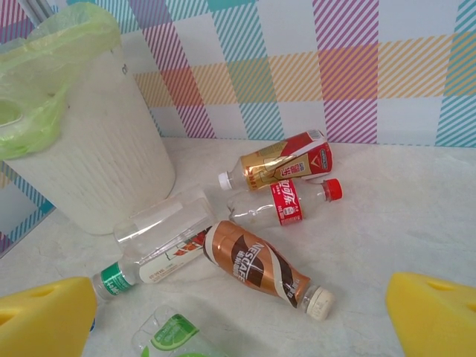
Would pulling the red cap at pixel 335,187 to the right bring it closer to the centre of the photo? no
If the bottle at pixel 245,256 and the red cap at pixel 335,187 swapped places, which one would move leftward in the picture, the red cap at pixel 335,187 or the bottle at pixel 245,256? the red cap
